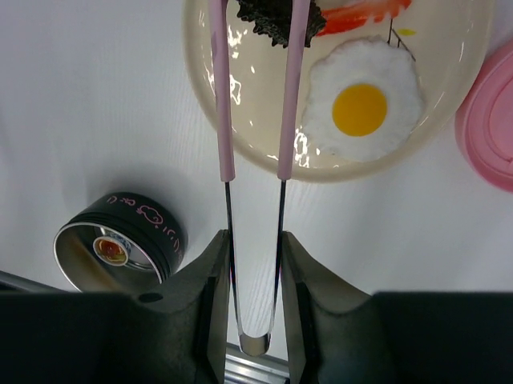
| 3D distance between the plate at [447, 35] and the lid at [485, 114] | 0.07 m. |
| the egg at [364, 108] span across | 0.08 m. |
